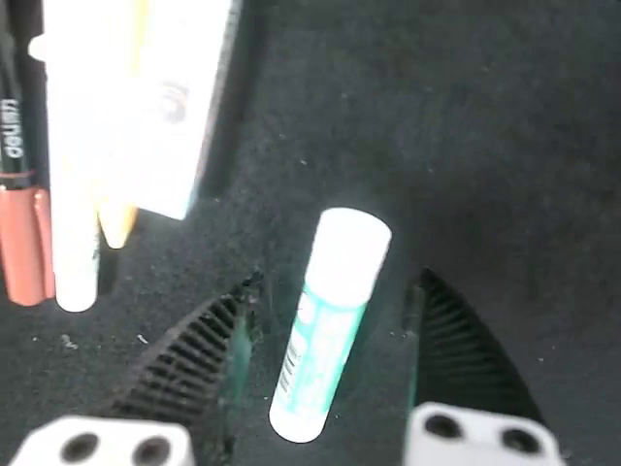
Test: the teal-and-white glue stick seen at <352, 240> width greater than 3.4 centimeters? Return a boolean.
false
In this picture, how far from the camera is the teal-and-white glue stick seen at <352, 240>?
12.1 centimeters
